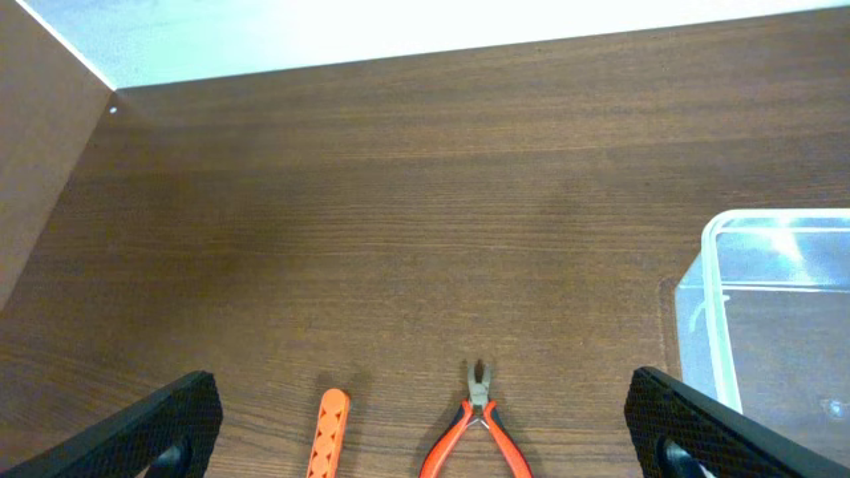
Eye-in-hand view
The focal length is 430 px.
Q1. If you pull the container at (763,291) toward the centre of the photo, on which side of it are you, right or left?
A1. Left.

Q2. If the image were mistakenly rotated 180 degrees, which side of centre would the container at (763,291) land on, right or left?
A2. Left.

